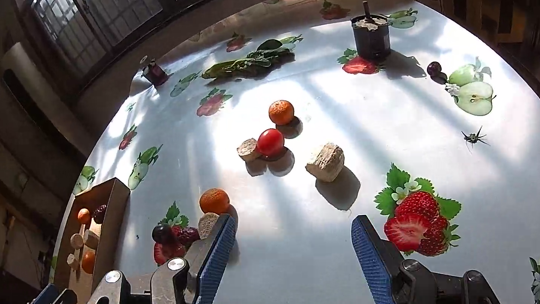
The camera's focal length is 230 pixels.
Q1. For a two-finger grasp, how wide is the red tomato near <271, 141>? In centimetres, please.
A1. 2.8

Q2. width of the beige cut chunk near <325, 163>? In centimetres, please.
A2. 2.9

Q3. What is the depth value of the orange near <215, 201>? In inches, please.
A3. 8.8

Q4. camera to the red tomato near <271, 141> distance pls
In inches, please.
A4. 9.9

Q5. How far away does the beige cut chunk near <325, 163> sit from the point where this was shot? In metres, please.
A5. 0.202

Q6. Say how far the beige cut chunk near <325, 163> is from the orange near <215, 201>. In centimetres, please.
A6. 11.7

